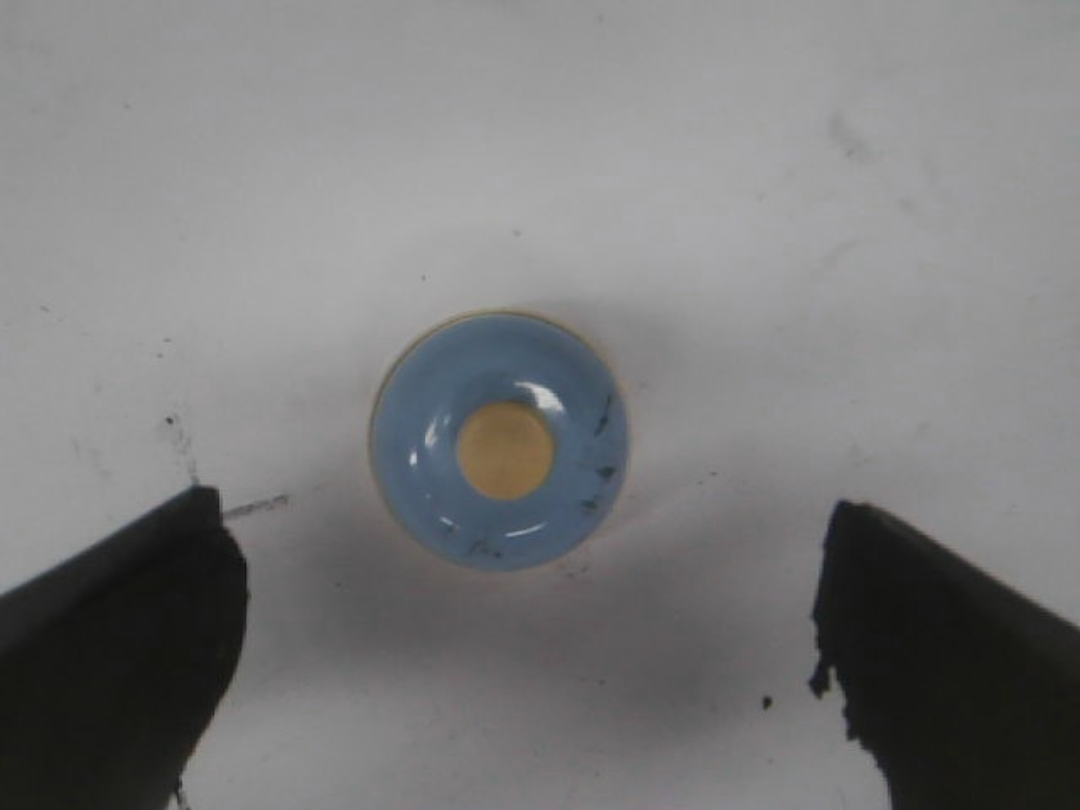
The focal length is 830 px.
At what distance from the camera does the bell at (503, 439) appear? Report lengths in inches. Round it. 7
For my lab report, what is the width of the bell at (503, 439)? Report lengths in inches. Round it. 2
